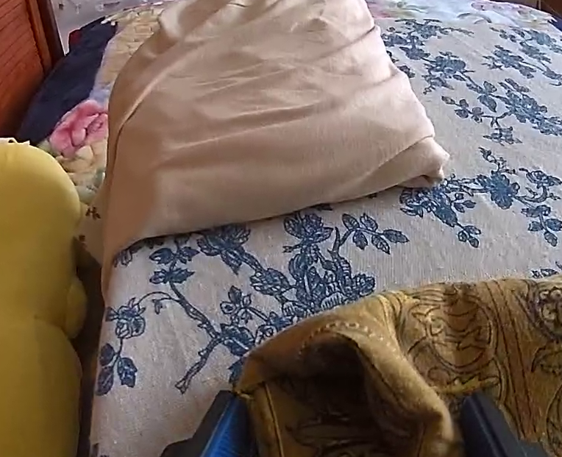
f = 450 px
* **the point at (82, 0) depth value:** 168.9 cm.
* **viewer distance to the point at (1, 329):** 28.2 cm.
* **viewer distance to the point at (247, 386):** 12.0 cm.
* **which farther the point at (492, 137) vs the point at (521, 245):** The point at (492, 137).
